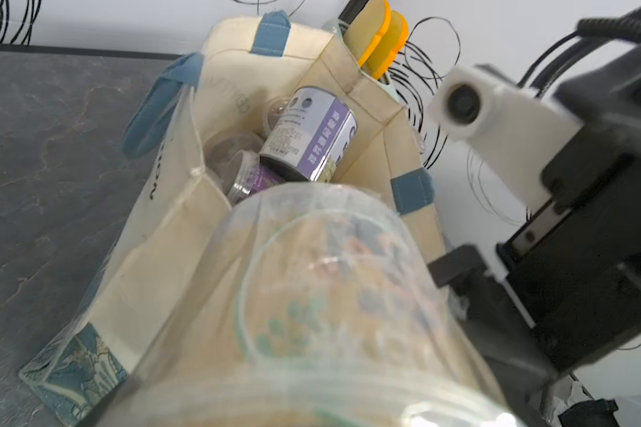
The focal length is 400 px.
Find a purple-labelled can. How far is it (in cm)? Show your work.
Pixel: (311, 134)
Endpoints: (278, 120), (343, 156)
Size in the image = √((343 − 278)² + (156 − 120)²) = 74 px
Real size ≈ 7.0 cm
Distance = focal length × real size ÷ size in the image = 400 × 7.0 ÷ 74 = 37.8 cm
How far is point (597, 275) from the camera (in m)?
0.174
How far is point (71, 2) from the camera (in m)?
0.518
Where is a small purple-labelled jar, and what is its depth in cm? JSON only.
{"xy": [248, 178], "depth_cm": 35.0}
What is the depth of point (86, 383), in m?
0.274
